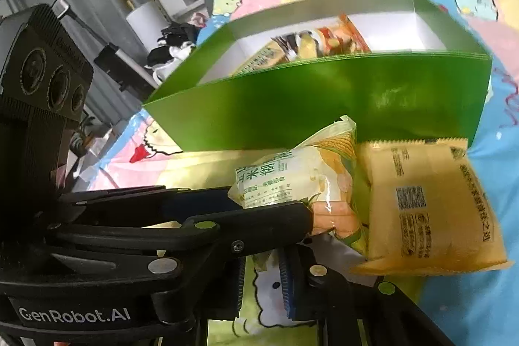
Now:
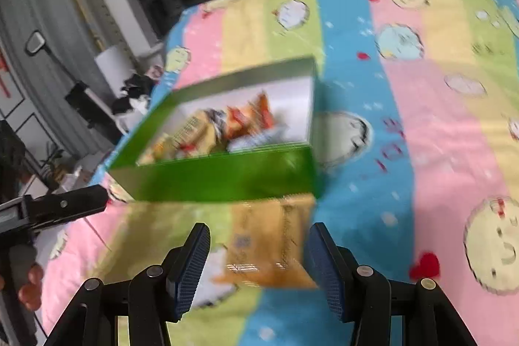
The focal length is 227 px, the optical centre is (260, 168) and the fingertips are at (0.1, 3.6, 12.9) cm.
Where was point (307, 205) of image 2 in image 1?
[462, 152]
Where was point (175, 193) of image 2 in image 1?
[254, 131]
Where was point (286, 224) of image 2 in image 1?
[465, 172]
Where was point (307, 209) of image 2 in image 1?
[467, 157]
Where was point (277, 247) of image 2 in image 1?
[469, 207]
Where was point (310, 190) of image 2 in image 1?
[463, 133]
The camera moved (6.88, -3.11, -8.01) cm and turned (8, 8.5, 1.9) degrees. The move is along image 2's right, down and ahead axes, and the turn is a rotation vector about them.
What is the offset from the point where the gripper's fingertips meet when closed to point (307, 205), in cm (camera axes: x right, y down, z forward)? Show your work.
In image 1: (462, 152)
Lens distortion: too large to triangulate
Depth ≈ 19.9 cm
Right of the camera ≈ 4.3 cm
Down from the camera ≈ 3.3 cm
Offset = (right, down, depth) − fingertips = (4.3, 3.3, 19.9) − (0.1, 3.6, 12.9) = (4.2, -0.3, 7.0) cm
Between the fingers? no
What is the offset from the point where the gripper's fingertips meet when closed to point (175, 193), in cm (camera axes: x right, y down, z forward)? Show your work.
In image 1: (254, 131)
Lens distortion: too large to triangulate
Depth ≈ 25.4 cm
Right of the camera ≈ -10.0 cm
Down from the camera ≈ 2.9 cm
Offset = (right, down, depth) − fingertips = (-10.0, 2.9, 25.4) − (0.1, 3.6, 12.9) = (-10.1, -0.7, 12.5) cm
Between the fingers? no
